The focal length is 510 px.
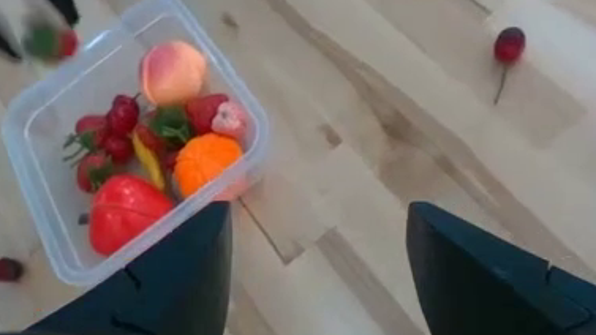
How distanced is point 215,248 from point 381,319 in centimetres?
26.7

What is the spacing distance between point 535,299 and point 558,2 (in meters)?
0.361

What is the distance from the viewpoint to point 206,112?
1.239 ft

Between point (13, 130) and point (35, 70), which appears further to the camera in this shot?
point (35, 70)

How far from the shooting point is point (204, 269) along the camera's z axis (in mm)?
79

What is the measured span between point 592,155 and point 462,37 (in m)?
0.119

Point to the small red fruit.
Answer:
(64, 45)

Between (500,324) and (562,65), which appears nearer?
(500,324)

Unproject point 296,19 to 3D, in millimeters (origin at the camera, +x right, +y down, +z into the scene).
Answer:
(-2, -122, 420)

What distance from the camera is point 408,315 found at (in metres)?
0.328

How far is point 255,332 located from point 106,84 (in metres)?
0.226

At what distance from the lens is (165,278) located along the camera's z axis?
72 mm

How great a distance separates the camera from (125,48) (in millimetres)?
396

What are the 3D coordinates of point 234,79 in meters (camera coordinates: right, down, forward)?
(-0.042, -0.058, 0.337)

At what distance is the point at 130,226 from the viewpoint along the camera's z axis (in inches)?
13.54

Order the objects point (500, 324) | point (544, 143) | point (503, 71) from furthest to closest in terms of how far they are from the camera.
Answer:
point (503, 71) > point (544, 143) > point (500, 324)

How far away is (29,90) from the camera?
382mm

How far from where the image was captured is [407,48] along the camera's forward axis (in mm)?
386
